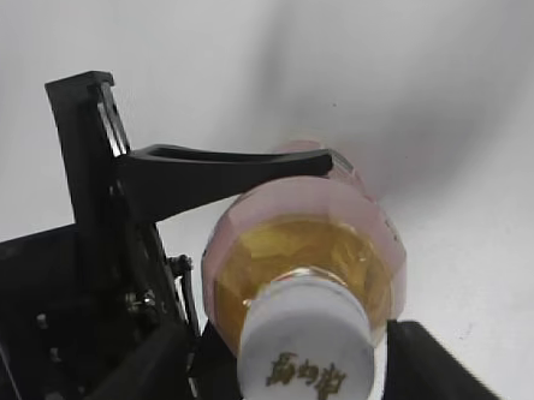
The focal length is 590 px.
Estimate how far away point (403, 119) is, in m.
0.32
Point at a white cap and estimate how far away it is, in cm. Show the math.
Position in the image: (307, 357)
Endpoints: (239, 355), (373, 355)
Apparent span = 373 − 239 = 134 px
Actual span ≈ 2.6 cm
Distance from the camera = focal length × actual span ÷ apparent span = 590 × 2.6 ÷ 134 = 11.4 cm
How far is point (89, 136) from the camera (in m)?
0.21
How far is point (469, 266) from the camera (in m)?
0.32
